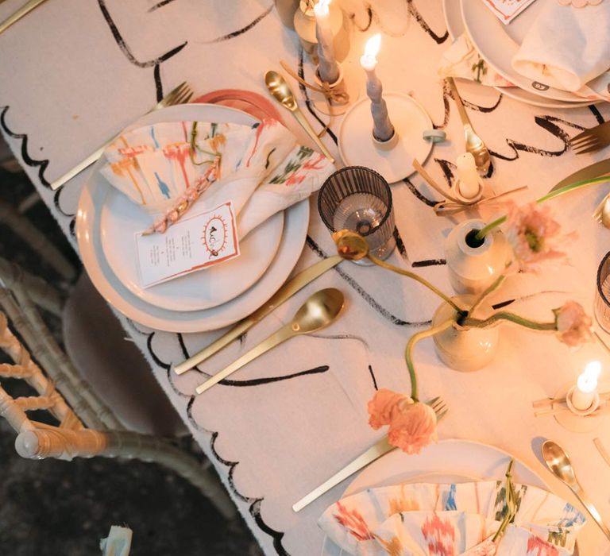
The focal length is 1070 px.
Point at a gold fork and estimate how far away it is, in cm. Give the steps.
Pixel: (364, 459)
Edge pixels: (292, 508), (445, 403)
Size in the image = sqrt((445 - 292)**2 + (508 - 403)**2) = 186 px
Actual size ~ 19.8 cm
Distance from the camera = focal length * actual size / size in the image = 1070 * 19.8 / 186 = 113.9 cm
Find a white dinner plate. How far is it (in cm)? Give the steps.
Pixel: (183, 317)
Edge pixels: (75, 228), (295, 263)
Size in the image = sqrt((295 - 75)**2 + (263 - 228)**2) = 223 px
Actual size ~ 25.2 cm
Distance from the camera = focal length * actual size / size in the image = 1070 * 25.2 / 223 = 120.9 cm
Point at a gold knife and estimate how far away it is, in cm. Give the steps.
Pixel: (261, 312)
Edge pixels: (175, 372), (337, 255)
Size in the image = sqrt((337 - 175)**2 + (372 - 255)**2) = 200 px
Actual size ~ 22.6 cm
Distance from the camera = focal length * actual size / size in the image = 1070 * 22.6 / 200 = 120.9 cm
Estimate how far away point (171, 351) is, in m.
1.229
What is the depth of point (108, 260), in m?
1.225
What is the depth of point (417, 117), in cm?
122.9
